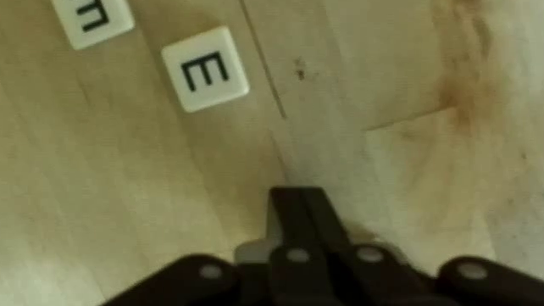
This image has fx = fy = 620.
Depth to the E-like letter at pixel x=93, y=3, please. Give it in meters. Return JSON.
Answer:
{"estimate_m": 0.158}
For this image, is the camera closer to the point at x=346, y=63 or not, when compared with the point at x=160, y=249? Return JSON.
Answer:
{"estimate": true}
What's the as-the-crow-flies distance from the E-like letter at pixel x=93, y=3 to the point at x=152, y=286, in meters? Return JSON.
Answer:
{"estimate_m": 0.083}
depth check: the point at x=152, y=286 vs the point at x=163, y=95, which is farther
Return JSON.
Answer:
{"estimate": "point at x=163, y=95"}
